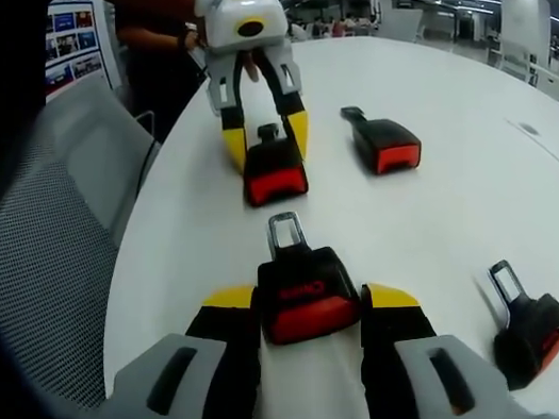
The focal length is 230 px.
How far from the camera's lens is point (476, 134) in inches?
7.72

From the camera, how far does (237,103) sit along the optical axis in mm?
205

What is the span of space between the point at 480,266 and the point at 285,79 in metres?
0.241

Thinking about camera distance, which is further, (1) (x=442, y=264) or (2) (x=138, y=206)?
(2) (x=138, y=206)

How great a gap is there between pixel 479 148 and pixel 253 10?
0.921 feet

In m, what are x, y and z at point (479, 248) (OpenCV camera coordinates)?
(0.141, 0.033, 0.112)

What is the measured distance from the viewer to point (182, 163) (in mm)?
284

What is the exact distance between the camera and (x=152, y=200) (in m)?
0.240

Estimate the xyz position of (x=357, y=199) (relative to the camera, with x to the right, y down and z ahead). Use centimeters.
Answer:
(6.3, -0.8, 17.4)

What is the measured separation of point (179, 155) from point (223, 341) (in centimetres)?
29.7

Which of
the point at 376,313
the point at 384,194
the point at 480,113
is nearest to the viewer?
the point at 376,313

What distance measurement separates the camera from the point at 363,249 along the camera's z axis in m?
0.143

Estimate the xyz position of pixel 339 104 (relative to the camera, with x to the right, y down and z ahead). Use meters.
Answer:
(0.091, -0.163, 0.314)

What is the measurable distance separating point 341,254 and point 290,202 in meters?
0.066

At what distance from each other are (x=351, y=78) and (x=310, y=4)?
5.937 meters

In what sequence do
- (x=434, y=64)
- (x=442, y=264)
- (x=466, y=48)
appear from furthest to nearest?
1. (x=466, y=48)
2. (x=434, y=64)
3. (x=442, y=264)

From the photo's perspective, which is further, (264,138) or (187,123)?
(187,123)

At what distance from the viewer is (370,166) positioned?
0.625 feet

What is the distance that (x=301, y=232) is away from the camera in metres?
0.160

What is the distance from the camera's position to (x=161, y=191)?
24.9cm

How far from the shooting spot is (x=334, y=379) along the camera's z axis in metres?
0.091

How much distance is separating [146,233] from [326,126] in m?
0.247
